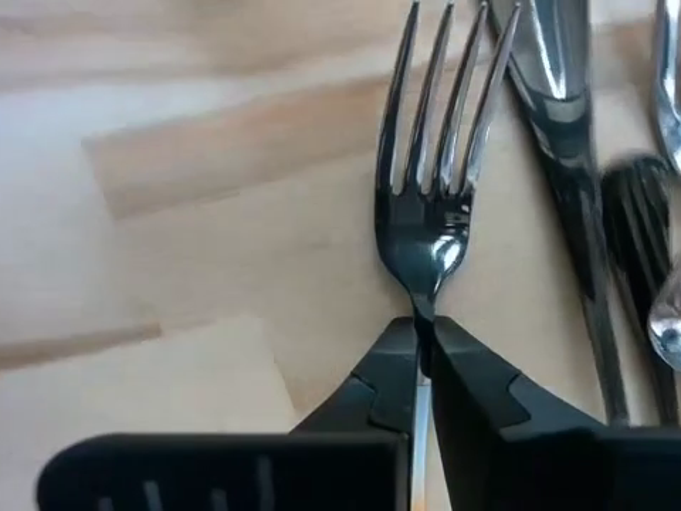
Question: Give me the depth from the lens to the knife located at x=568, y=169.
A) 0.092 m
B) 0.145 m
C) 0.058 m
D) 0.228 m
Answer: A

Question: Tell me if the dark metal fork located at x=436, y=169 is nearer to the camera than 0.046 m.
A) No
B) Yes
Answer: A

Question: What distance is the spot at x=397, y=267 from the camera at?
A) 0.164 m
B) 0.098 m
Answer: B

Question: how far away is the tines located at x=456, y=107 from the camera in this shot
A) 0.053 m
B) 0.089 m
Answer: B

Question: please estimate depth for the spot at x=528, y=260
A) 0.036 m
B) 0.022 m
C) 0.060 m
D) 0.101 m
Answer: D

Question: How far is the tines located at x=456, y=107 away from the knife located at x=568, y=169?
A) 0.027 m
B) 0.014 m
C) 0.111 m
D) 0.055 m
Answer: A

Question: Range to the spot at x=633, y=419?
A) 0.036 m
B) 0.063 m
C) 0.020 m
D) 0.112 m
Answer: D

